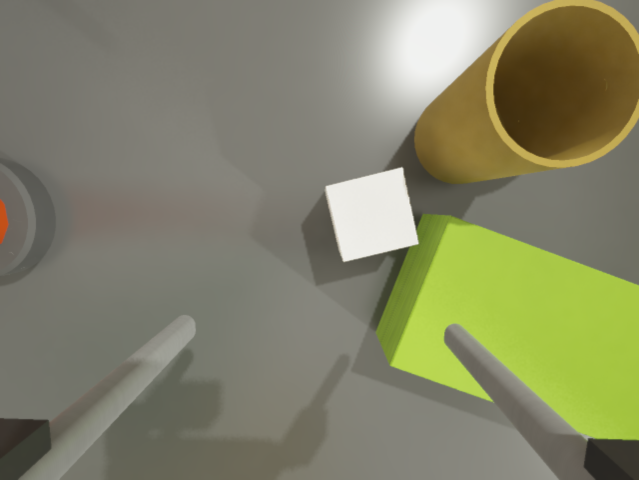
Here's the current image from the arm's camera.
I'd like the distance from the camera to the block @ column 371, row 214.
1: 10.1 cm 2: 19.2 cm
2
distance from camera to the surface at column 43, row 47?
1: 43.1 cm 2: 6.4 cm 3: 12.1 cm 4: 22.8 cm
4
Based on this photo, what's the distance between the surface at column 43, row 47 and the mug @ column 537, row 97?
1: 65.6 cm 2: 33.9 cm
2
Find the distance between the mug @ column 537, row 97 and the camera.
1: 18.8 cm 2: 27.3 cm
1
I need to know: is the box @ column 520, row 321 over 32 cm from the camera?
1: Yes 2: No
2
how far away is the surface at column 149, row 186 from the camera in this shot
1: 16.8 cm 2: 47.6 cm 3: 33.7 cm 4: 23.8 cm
4
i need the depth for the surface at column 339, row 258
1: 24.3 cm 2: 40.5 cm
1
